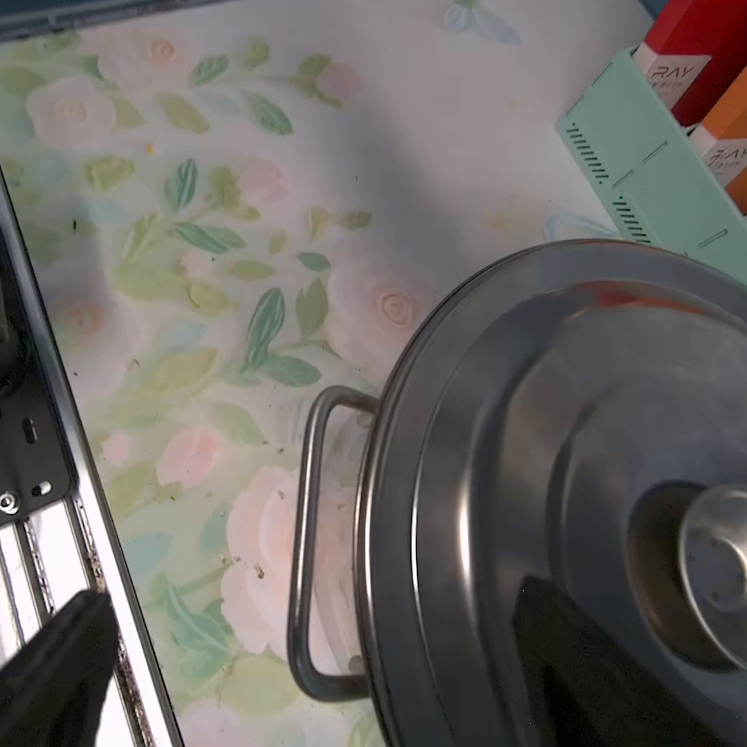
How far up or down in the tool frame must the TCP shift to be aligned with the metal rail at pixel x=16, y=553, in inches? Down: 6.5 in.
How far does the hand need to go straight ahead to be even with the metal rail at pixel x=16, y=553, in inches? 5.8 in.
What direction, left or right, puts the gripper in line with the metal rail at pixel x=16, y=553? Left.
